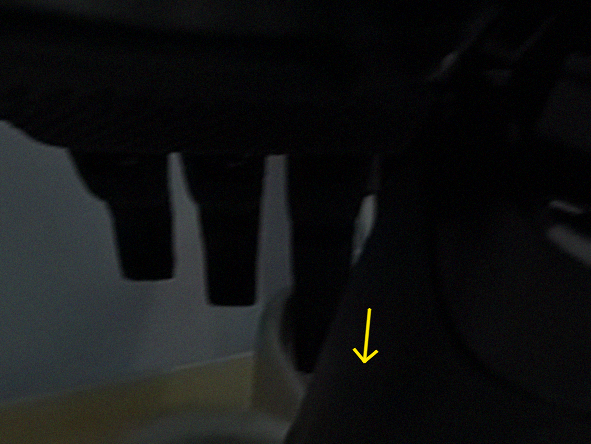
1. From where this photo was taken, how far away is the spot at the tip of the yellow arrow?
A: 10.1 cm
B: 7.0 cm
B
